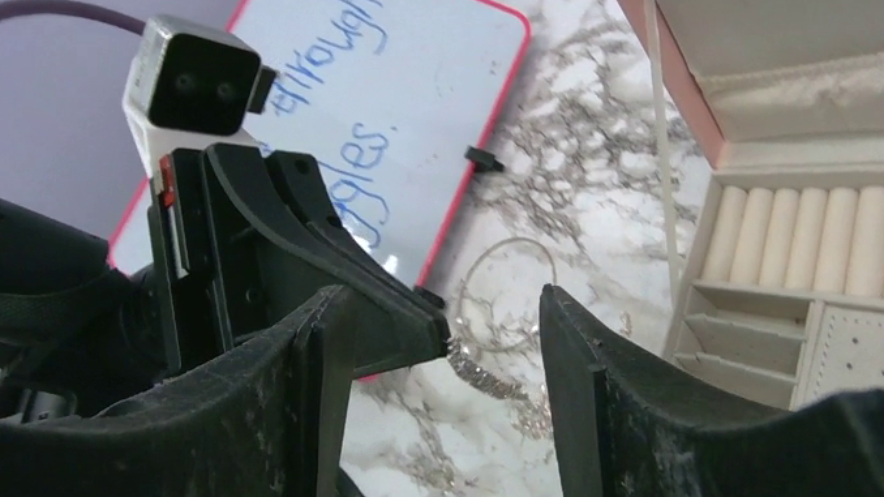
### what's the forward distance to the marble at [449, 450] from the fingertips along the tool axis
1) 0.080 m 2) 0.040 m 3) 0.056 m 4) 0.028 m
1

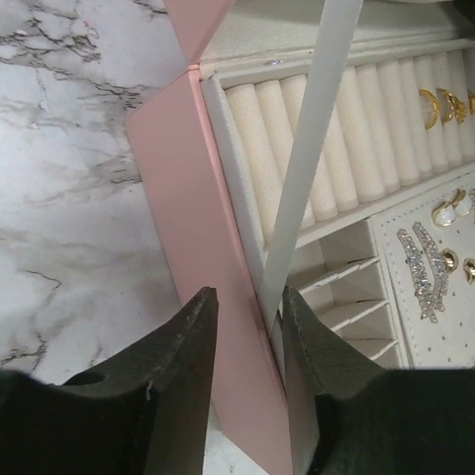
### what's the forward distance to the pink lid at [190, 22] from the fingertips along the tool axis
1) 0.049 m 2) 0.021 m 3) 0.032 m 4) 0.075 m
1

